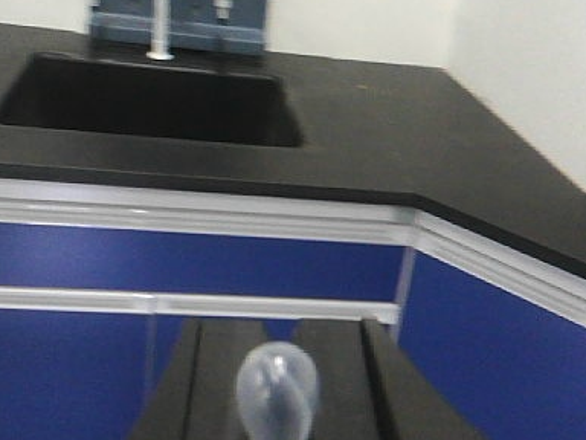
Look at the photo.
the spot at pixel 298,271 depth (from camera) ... 114cm
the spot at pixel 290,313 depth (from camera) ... 116cm
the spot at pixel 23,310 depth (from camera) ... 112cm
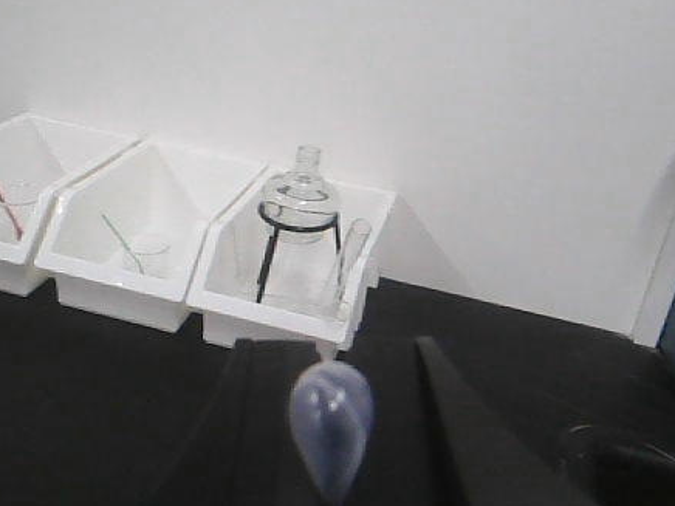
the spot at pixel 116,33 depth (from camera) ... 85cm
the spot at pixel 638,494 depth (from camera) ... 65cm
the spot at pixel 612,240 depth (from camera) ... 82cm
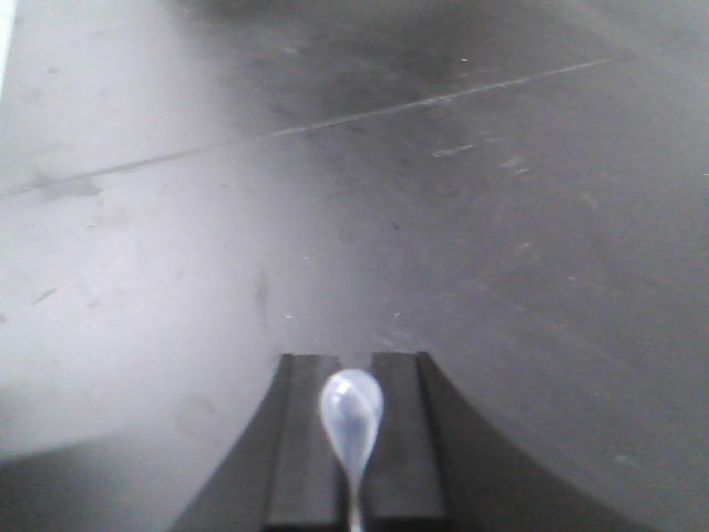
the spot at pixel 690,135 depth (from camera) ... 42cm
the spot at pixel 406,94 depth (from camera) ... 46cm
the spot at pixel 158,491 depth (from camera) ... 25cm
